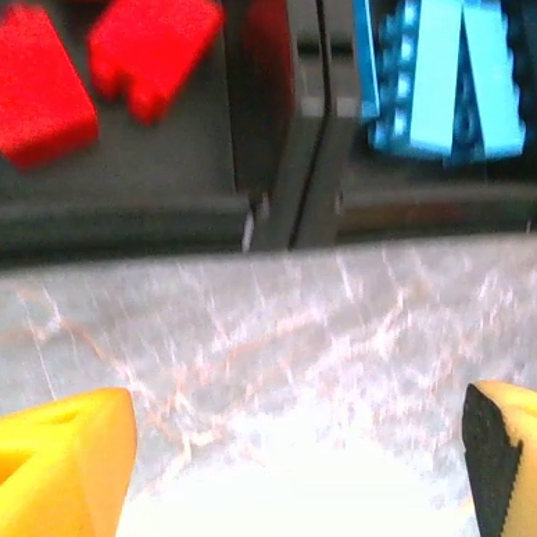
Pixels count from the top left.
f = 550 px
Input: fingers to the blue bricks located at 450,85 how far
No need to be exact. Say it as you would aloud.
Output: Sixteen centimetres
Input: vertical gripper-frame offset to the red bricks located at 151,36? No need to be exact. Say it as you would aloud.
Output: Four centimetres up
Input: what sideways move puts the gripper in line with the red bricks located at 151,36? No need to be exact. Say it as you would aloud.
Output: Five centimetres to the left
